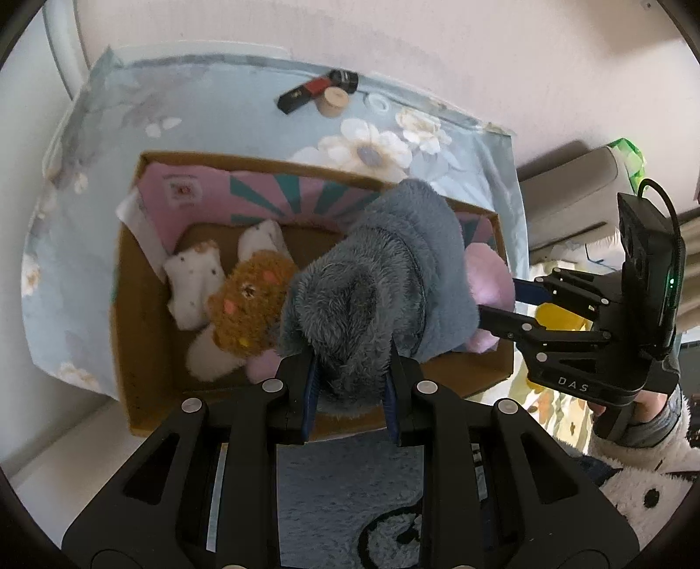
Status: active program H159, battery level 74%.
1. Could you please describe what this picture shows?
Two black grippers are at work around an open cardboard box of soft plush items, which sits on a pale blue floral cloth.
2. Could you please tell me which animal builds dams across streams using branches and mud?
Beavers build dams across streams using branches and mud.
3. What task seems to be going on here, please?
Moving soft toys in or out of a container
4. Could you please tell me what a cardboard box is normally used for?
Storing or carrying things
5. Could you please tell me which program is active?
The active program is H159.
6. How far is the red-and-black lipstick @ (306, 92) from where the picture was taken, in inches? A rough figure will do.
11 in
